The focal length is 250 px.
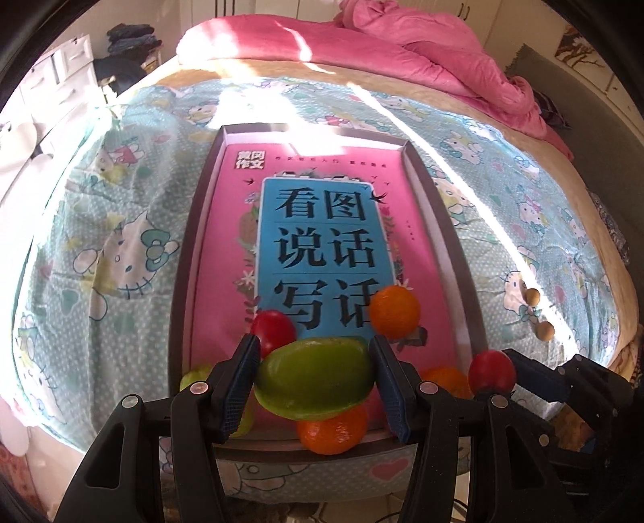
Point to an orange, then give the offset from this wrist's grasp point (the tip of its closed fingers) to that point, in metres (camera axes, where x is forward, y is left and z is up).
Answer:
(332, 435), offset (-0.017, -0.008, -0.051)

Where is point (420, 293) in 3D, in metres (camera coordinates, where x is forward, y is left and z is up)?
(0.198, -0.088, -0.016)

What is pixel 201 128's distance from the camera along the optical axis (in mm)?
262

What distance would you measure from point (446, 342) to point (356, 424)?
11.0 cm

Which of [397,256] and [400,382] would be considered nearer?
[400,382]

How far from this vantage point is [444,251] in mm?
209

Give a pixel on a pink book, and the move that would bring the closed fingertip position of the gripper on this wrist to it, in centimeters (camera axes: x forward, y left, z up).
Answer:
(225, 250), offset (6.0, 7.4, 5.5)

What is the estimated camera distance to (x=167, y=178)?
7.94 inches

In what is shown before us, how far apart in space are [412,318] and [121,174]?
1.107ft

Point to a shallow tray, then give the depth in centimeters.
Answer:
(181,273), 15.5 centimeters

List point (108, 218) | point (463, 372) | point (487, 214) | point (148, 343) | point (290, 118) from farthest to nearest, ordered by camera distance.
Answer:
point (290, 118)
point (487, 214)
point (108, 218)
point (463, 372)
point (148, 343)

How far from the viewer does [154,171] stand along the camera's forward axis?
220 mm

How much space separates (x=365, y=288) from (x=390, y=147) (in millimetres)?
188

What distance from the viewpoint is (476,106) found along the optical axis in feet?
1.810

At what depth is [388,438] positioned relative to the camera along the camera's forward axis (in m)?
0.133

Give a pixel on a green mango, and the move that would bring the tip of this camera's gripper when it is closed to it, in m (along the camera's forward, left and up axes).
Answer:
(313, 378), offset (-0.041, 0.001, -0.005)

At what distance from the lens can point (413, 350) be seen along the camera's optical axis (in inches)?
6.96

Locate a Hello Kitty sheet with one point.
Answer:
[101, 241]

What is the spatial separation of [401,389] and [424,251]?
0.561 ft

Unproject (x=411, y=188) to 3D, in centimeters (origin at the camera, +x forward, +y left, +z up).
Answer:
(25.2, -10.6, 9.8)

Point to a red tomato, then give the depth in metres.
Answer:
(274, 332), 0.143 metres

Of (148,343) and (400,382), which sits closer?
(400,382)

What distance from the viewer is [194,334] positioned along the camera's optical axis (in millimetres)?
158
